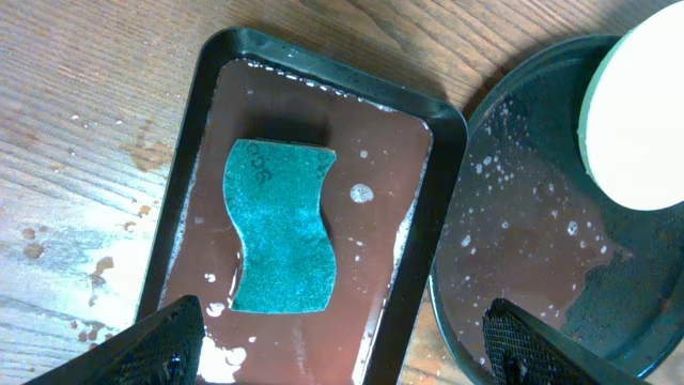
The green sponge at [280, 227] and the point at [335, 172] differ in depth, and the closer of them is the green sponge at [280, 227].
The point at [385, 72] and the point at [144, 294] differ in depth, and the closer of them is the point at [144, 294].
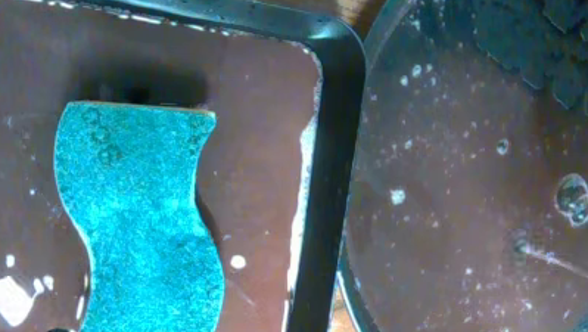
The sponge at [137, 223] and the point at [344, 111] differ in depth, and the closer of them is the sponge at [137, 223].
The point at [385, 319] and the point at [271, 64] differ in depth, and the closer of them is the point at [271, 64].
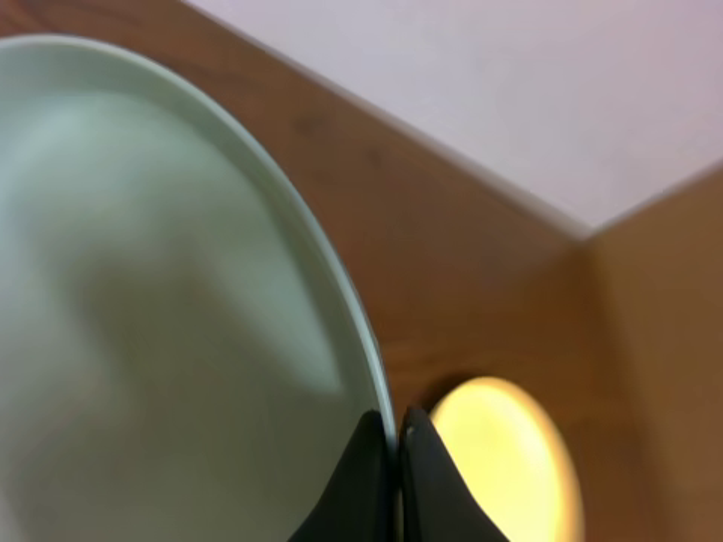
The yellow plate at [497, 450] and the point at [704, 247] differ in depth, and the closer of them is the yellow plate at [497, 450].
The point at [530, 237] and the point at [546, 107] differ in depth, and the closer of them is the point at [546, 107].
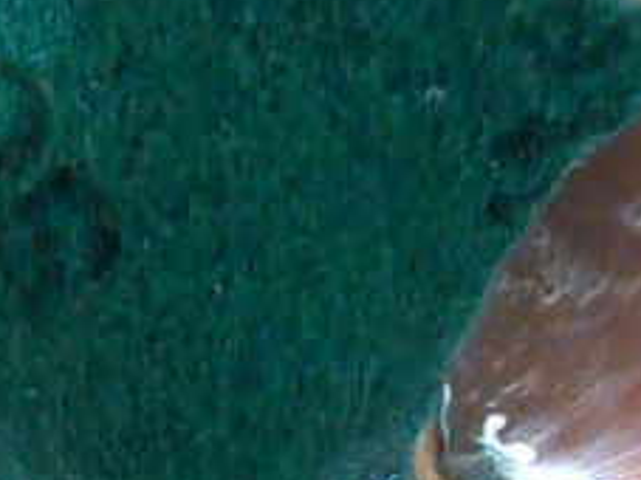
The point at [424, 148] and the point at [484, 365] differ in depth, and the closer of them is the point at [424, 148].
